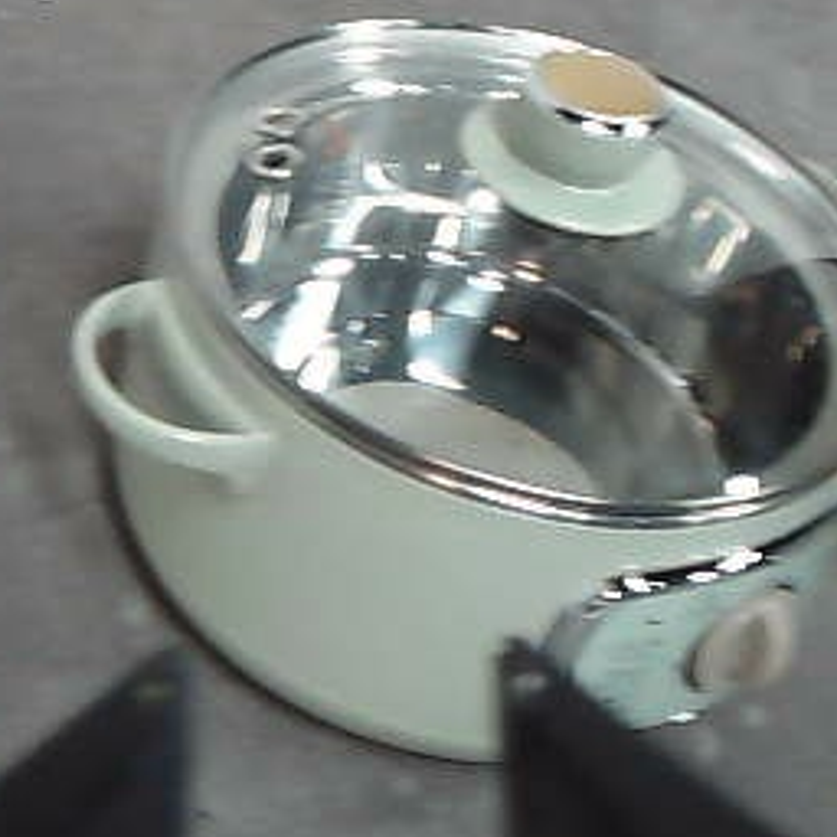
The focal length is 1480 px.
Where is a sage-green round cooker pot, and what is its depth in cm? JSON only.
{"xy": [354, 570], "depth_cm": 41.3}
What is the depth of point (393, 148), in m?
0.536
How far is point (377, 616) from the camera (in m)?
0.420
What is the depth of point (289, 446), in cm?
40.1
